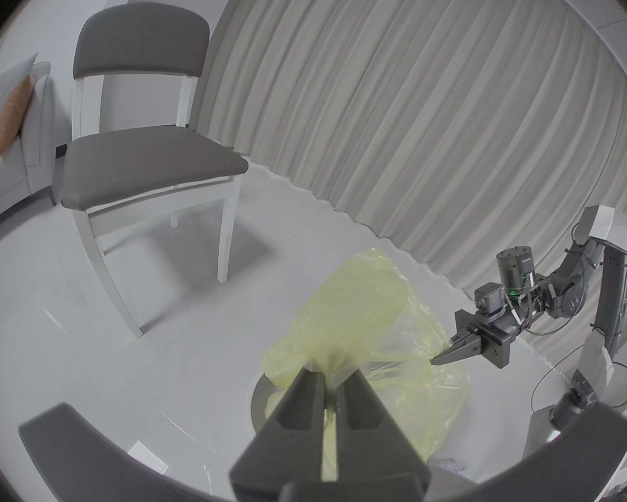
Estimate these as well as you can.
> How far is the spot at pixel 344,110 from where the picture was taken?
About 45.8 in
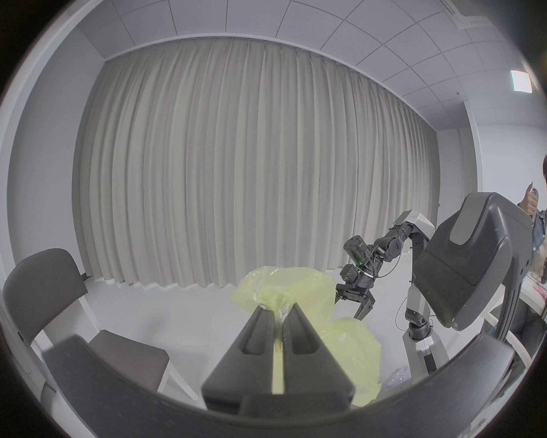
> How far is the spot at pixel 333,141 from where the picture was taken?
About 52.3 in
